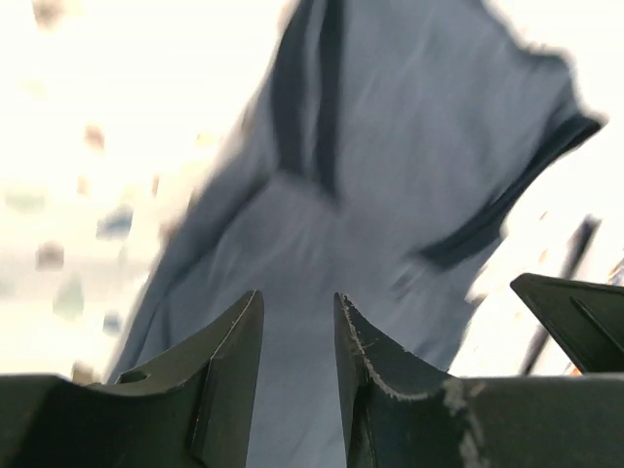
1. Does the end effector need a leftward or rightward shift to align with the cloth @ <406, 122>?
My answer: right.
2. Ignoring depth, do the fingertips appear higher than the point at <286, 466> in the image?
Yes.
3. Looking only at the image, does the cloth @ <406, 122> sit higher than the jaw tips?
Yes.
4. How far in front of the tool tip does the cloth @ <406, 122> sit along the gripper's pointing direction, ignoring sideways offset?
Around 0.153 m to go.
